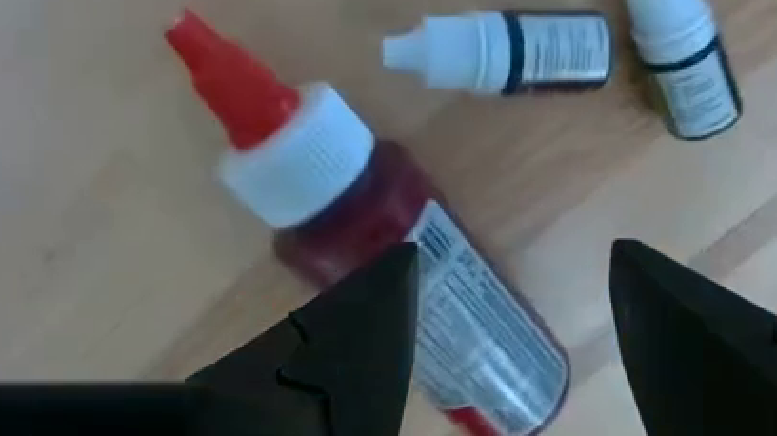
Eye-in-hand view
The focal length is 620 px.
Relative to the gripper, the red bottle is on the left.
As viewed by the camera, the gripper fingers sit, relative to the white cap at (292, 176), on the right.
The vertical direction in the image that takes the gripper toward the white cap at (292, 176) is up.
